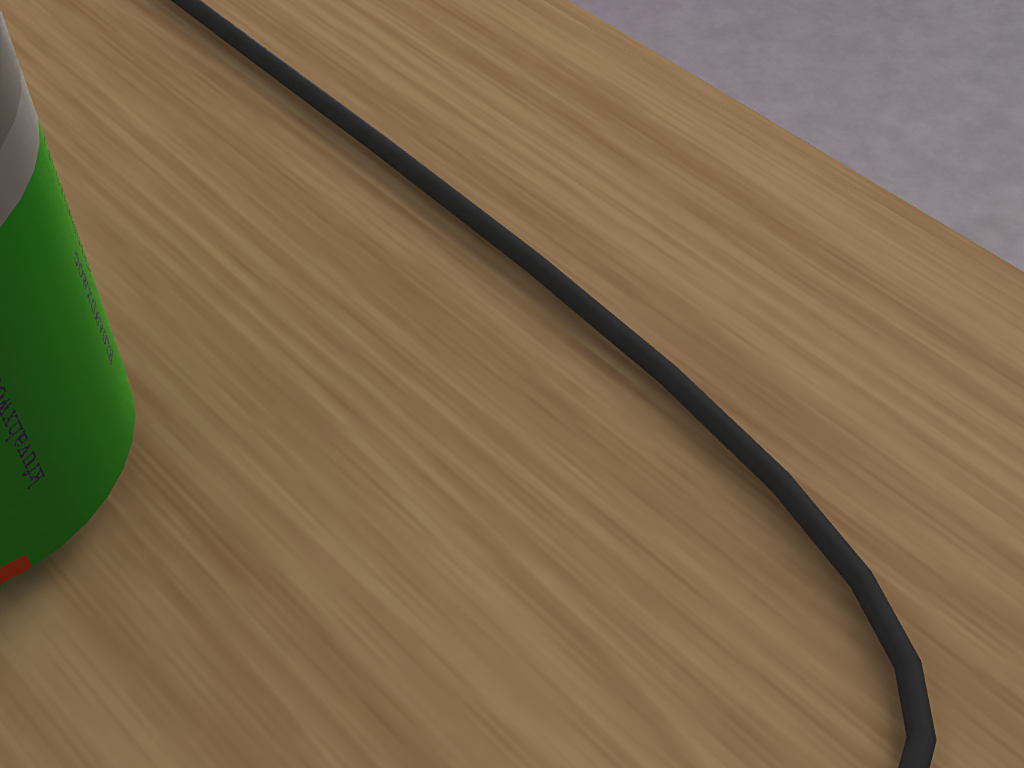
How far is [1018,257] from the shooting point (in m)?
2.434

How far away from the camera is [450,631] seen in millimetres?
203

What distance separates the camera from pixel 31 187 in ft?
0.573

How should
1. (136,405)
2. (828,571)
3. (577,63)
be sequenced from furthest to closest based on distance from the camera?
(577,63)
(136,405)
(828,571)

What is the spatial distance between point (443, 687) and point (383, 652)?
0.011 meters

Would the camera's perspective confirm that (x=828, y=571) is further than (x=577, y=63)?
No

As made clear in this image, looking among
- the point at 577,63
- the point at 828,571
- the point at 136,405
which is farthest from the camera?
the point at 577,63

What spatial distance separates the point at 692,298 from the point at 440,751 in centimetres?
9.6

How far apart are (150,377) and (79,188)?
5.3 cm

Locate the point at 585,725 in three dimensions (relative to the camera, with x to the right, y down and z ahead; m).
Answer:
(0.010, 0.048, 0.193)

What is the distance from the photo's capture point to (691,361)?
23.6 centimetres

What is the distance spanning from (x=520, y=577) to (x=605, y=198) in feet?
0.282

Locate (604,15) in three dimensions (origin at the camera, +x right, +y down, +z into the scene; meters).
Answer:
(0.195, -0.777, 2.905)

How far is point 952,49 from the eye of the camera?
2.819m

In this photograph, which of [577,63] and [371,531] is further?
[577,63]

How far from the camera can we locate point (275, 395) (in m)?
0.232

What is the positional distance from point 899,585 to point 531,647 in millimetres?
56

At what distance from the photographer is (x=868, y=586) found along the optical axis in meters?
0.203

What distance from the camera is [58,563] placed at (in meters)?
0.211

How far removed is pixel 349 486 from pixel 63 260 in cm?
5.9

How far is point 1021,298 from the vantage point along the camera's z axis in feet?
0.804

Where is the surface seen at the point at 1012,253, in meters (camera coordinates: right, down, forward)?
(0.887, -0.231, 2.441)
